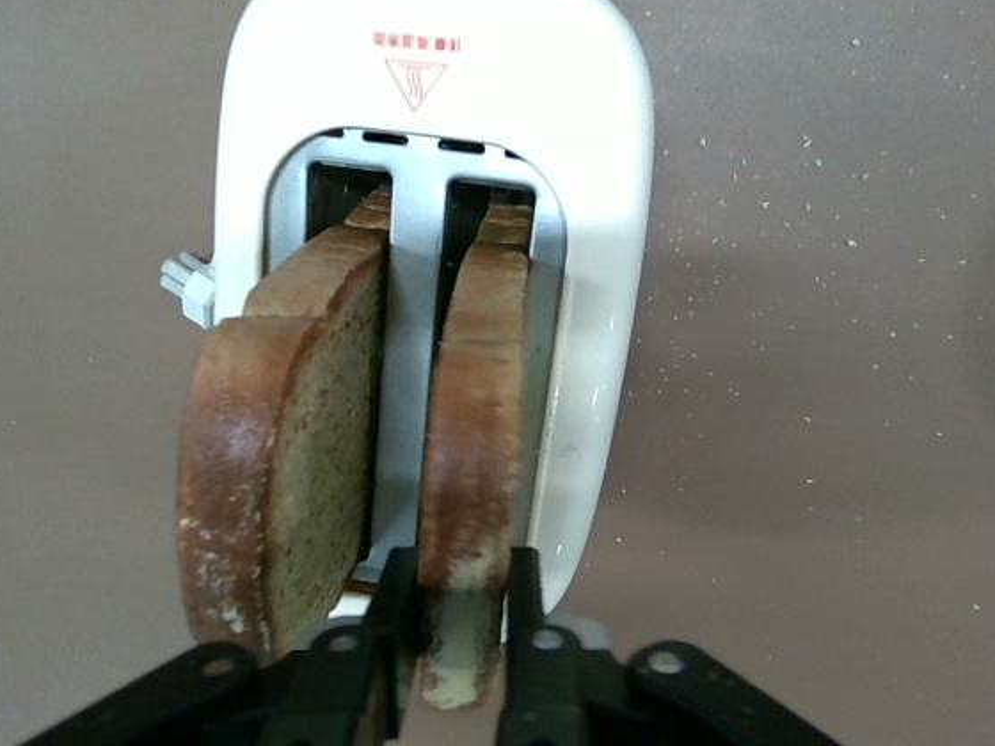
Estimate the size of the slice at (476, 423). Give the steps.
True span ≈ 13.4 cm
Opposite edges: (449, 710), (497, 204)
Apparent span = sqrt((497 - 449)^2 + (710 - 204)^2) = 508 px
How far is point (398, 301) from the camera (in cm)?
20.6
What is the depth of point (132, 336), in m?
0.399
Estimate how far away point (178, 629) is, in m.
0.453
